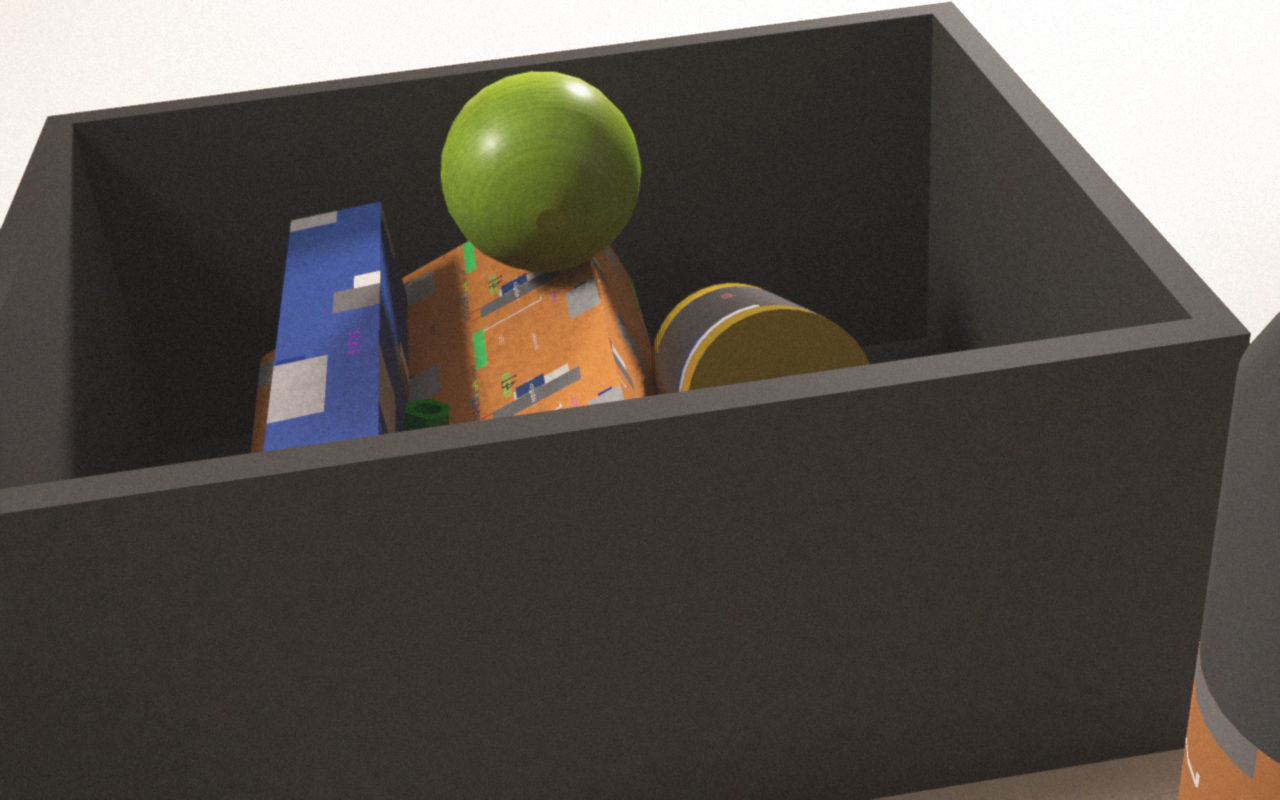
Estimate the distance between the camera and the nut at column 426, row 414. Around 608 mm.
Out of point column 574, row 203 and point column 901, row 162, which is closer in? That's point column 574, row 203.
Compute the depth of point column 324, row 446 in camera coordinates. 479 mm from the camera.
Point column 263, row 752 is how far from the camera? Around 524 mm.
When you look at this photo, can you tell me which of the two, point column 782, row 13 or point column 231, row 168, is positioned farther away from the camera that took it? The farther one is point column 782, row 13.
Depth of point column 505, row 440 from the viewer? 474 mm.
